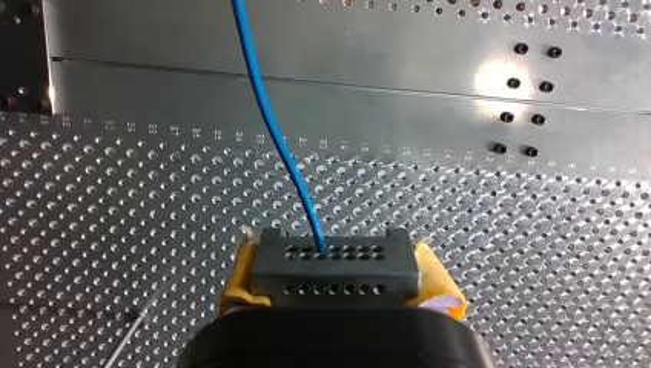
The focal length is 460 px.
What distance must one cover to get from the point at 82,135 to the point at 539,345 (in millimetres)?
519

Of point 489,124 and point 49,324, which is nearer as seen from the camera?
point 489,124

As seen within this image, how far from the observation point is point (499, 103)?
0.43m

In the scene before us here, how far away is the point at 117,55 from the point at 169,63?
0.05m

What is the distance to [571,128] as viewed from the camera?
43.5 cm

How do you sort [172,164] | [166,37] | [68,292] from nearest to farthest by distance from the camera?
[166,37] < [172,164] < [68,292]

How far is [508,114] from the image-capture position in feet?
1.40

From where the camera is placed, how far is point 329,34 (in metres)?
0.41

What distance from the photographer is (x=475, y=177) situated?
0.45 metres

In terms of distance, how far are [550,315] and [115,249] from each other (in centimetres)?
46.3

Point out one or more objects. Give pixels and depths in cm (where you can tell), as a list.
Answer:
- table [115, 200]: 45.4 cm
- connector [335, 270]

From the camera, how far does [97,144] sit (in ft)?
1.44

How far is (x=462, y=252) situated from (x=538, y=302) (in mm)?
104

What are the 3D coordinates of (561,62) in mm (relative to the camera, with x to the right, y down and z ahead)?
(209, -121, 416)

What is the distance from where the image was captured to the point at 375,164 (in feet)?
1.47

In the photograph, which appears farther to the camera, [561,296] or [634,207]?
[561,296]

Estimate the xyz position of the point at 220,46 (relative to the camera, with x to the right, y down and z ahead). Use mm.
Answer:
(-95, -133, 410)

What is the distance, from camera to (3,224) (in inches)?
18.17
